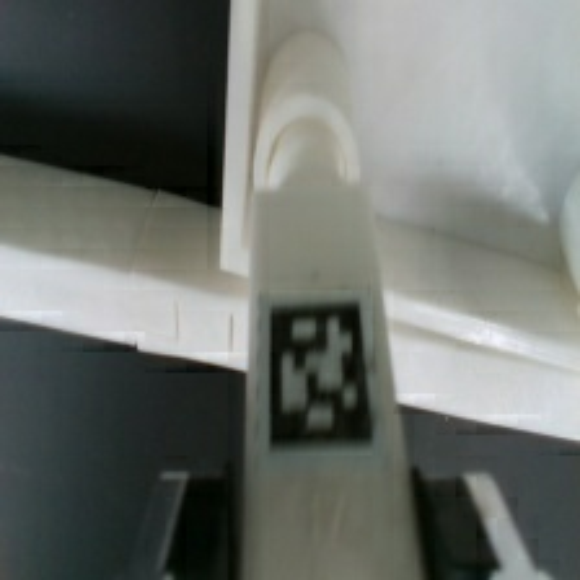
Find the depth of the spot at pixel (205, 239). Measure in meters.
~0.159 m.
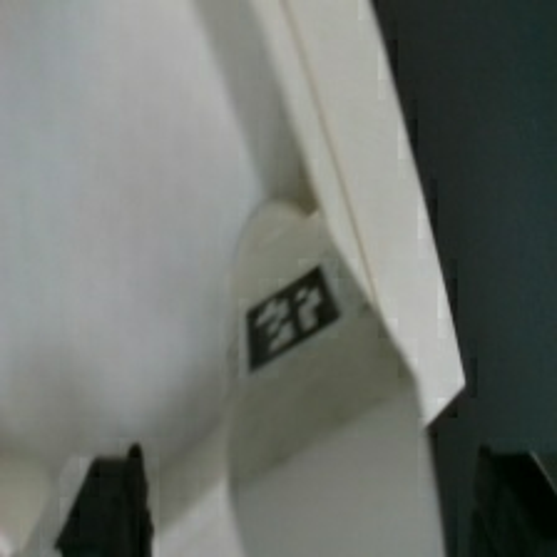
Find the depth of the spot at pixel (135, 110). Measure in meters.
~0.132 m.
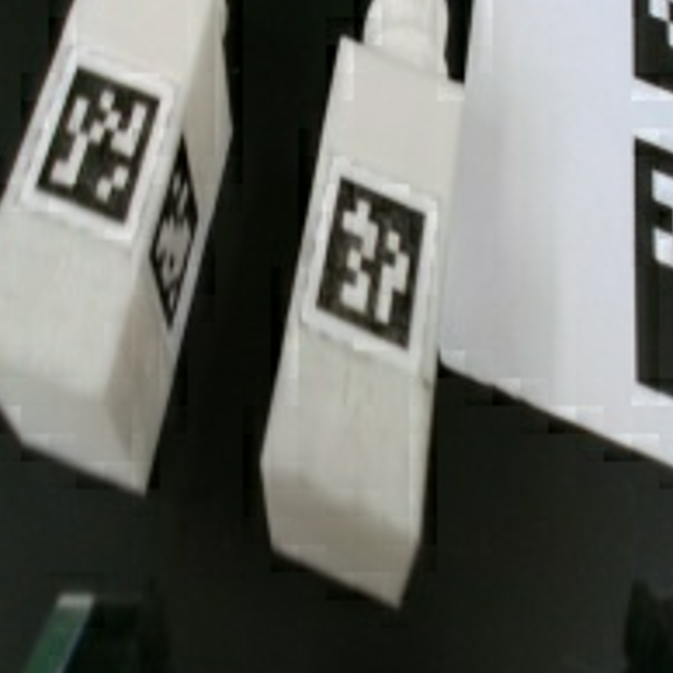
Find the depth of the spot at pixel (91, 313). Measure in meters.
~0.109 m.
